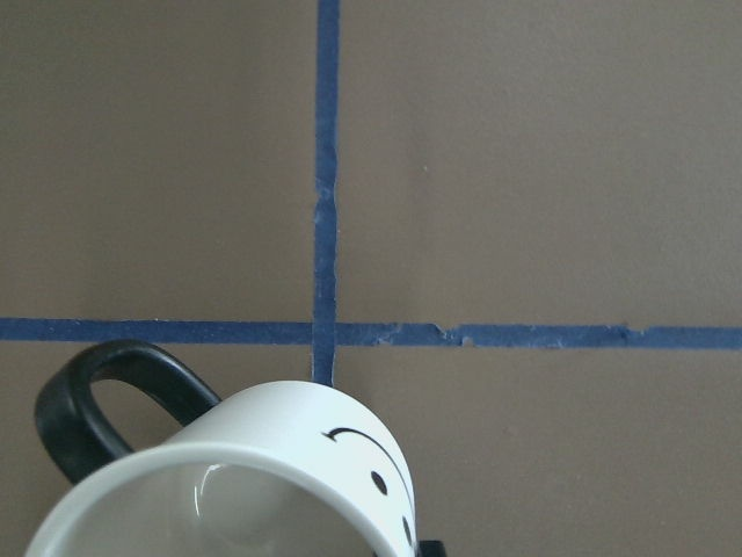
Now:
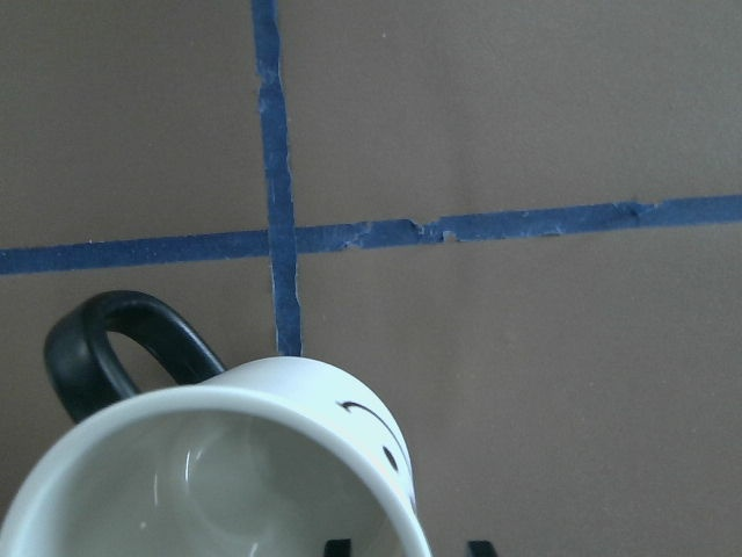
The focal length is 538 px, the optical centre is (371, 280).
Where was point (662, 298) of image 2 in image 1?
[643, 410]
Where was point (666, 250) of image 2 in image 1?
[648, 369]
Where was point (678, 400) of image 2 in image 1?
[651, 498]
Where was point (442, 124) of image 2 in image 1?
[468, 246]
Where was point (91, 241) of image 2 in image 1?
[157, 319]
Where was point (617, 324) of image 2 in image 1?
[603, 428]
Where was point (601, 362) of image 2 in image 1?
[588, 460]
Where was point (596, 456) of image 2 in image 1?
[579, 541]
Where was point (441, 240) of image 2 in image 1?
[460, 344]
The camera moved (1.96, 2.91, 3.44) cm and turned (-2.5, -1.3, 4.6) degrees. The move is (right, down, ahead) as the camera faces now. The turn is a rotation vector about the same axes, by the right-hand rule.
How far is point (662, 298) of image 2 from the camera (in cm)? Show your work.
In image 1: (643, 410)
Lens distortion: small
Corrected for the turn = (643, 410) rotated by (2.5, 1.3, -4.6) degrees = (665, 364)
Shift in y = 364 - 298 = 66 px
Pixels from centre = 364 - 280 = 84 px
Depth = (focal length * move down - pixels from centre * move ahead) / shift = (538 * 2.91 - 84 * 3.44) / 66 = (1565.58 - 288.96) / 66 = 1276.62 / 66 = 19.3 cm
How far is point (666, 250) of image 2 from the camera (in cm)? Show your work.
In image 1: (648, 369)
Lens distortion: small
Corrected for the turn = (648, 369) rotated by (2.5, 1.3, -4.6) degrees = (667, 323)
Shift in y = 323 - 250 = 73 px
Pixels from centre = 323 - 280 = 43 px
Depth = (focal length * move down - pixels from centre * move ahead) / shift = (538 * 2.91 - 43 * 3.44) / 73 = (1565.58 - 147.92) / 73 = 1417.66 / 73 = 19.4 cm
